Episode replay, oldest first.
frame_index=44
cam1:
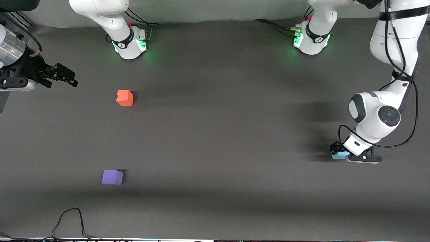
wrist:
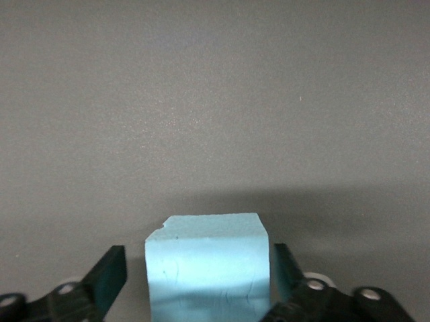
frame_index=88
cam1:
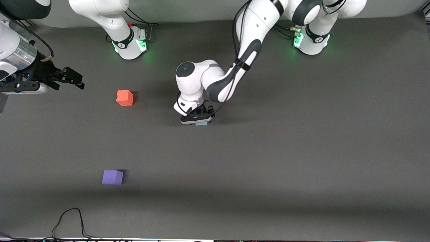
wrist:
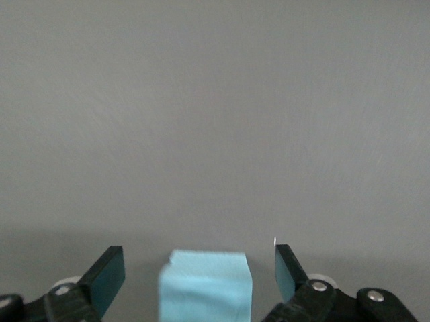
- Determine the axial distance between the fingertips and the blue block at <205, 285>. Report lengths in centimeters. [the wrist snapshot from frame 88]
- 1.9 cm.
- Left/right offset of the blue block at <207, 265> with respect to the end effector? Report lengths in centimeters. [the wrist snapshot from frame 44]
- Right 0.6 cm.
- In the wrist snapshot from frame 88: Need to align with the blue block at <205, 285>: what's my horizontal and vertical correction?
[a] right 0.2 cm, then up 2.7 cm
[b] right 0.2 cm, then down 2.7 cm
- [b] right 0.2 cm, then down 2.7 cm
